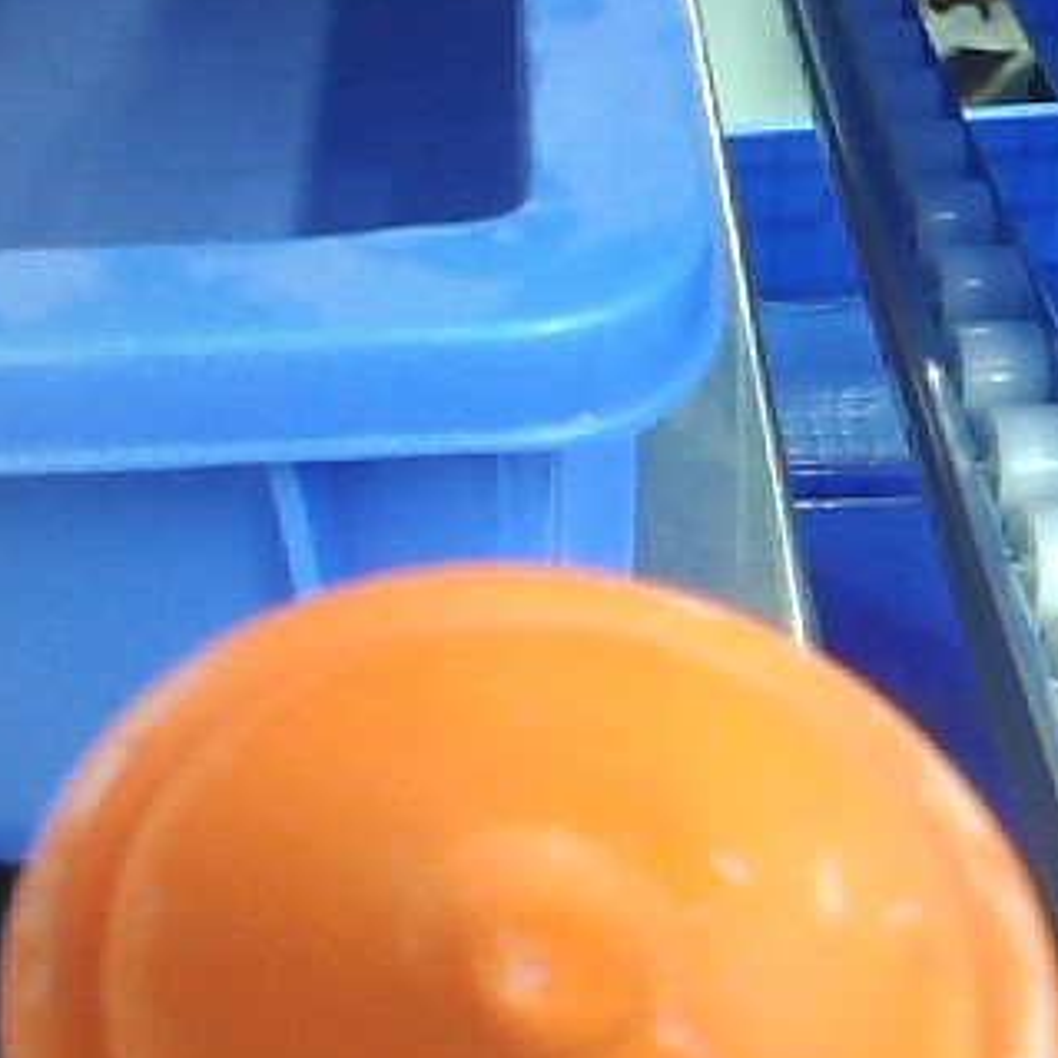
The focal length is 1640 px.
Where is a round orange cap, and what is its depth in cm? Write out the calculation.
Location: (532, 936)
Opposite edges: (1, 963), (1056, 963)
Span in pixels = 1056 - 1 = 1055 px
Physical span ~ 5.0 cm
Depth = focal length * physical span / span in pixels = 1640 * 5.0 / 1055 = 7.8 cm
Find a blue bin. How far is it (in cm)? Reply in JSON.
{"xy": [101, 303], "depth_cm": 15.7}
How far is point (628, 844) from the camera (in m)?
0.08
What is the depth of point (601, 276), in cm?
15.3
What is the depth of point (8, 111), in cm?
50.2
